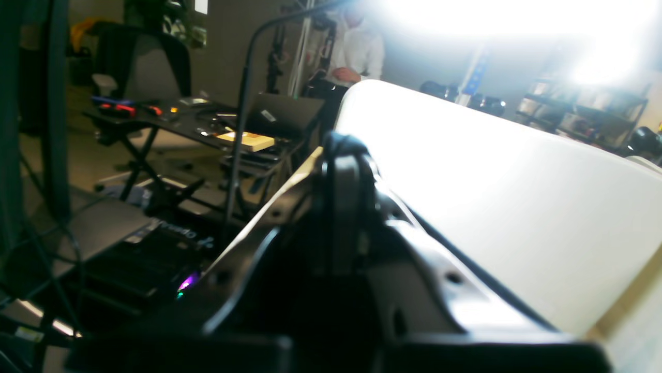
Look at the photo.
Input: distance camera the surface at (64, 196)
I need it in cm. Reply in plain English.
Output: 46.9 centimetres, roughly.
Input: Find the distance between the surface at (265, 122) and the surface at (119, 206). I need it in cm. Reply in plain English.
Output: Roughly 71.1 centimetres.
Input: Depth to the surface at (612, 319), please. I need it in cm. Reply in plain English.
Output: 69.5 centimetres or so.
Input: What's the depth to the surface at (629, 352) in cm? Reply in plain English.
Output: Depth: 64.2 centimetres.
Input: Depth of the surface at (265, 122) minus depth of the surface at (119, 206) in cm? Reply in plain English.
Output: by 62.9 centimetres
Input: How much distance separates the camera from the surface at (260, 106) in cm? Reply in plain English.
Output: Its depth is about 115.8 centimetres.
